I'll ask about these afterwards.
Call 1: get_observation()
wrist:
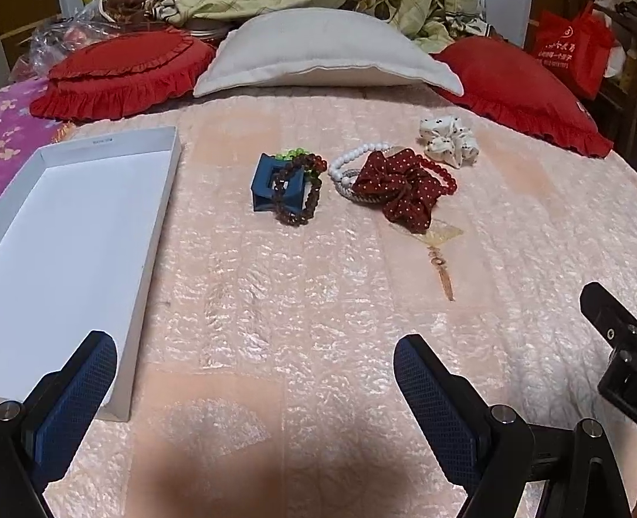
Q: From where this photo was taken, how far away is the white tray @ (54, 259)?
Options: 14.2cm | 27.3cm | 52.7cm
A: 27.3cm
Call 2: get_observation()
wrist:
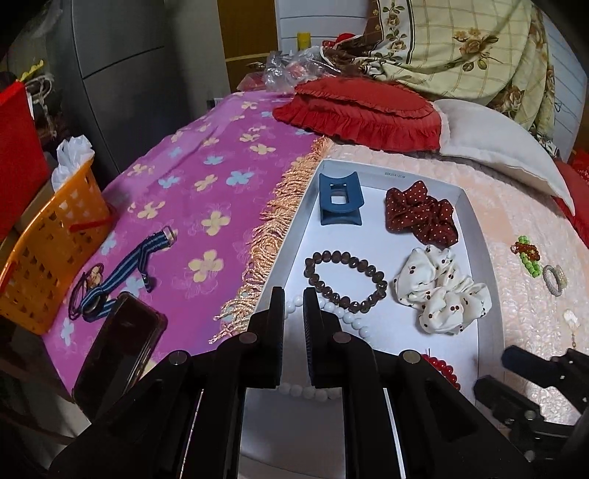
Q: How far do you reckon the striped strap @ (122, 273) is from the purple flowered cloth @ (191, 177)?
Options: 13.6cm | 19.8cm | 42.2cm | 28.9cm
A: 19.8cm
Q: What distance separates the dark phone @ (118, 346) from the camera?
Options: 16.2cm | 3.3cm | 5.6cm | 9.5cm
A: 16.2cm
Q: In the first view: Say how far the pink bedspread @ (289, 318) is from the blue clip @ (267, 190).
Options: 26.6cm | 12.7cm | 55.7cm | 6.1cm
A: 12.7cm
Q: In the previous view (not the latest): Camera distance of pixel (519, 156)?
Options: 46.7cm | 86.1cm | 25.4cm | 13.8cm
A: 46.7cm
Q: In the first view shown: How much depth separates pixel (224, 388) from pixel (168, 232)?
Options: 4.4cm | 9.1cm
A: 9.1cm
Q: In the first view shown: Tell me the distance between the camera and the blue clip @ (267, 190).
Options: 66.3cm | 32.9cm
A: 32.9cm
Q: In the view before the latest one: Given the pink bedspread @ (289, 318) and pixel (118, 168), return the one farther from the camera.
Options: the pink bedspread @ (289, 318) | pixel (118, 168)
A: pixel (118, 168)
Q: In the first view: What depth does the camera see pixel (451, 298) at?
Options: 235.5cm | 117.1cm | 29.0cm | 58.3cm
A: 29.0cm
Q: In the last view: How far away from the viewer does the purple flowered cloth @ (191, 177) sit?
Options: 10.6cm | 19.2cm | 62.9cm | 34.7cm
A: 34.7cm
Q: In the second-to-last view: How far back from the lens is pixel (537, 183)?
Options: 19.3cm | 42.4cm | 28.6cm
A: 42.4cm
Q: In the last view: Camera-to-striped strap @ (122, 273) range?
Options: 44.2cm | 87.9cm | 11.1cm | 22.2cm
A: 22.2cm
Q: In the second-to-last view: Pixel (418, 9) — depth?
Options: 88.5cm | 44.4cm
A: 88.5cm
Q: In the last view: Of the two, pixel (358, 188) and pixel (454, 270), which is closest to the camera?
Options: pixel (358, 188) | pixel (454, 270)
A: pixel (454, 270)
